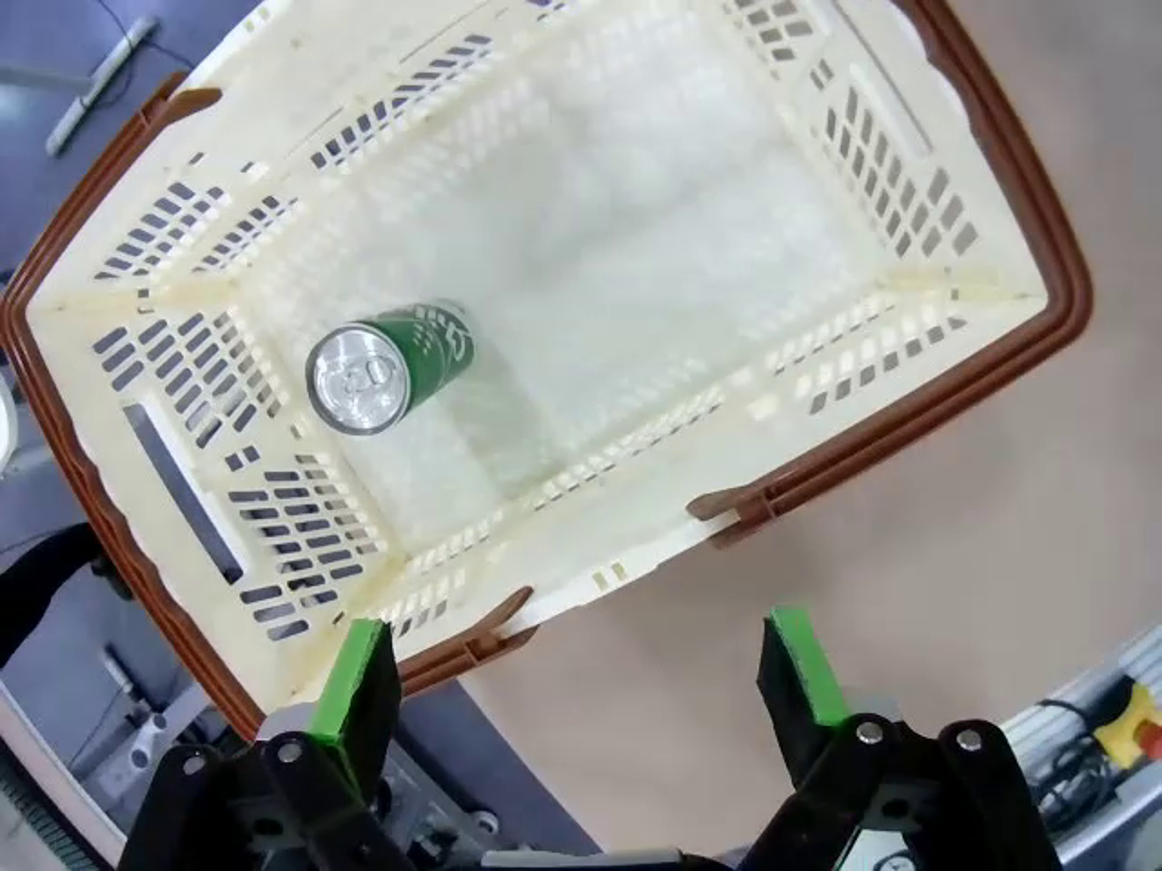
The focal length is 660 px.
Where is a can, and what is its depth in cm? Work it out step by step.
Position in the image: (373, 367)
Edge pixels: (367, 318), (412, 409)
Size in pixels = √((412 − 367)² + (409 − 318)²) = 102 px
Actual size ≈ 4.5 cm
Depth = focal length × actual size ÷ size in pixels = 660 × 4.5 ÷ 102 = 29.1 cm
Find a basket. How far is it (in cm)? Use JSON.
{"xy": [745, 236], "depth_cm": 36.5}
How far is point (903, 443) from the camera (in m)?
0.186
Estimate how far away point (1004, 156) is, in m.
0.159
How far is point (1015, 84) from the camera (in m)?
0.310
